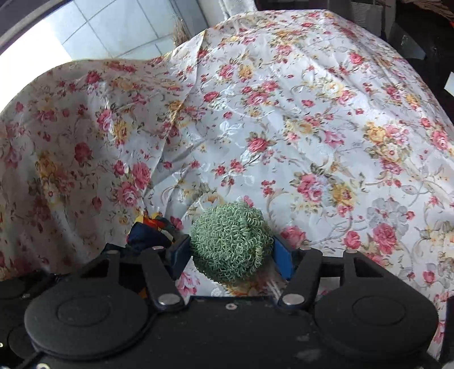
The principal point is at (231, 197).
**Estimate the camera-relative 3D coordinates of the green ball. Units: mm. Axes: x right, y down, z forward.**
(-1, 32, 124)

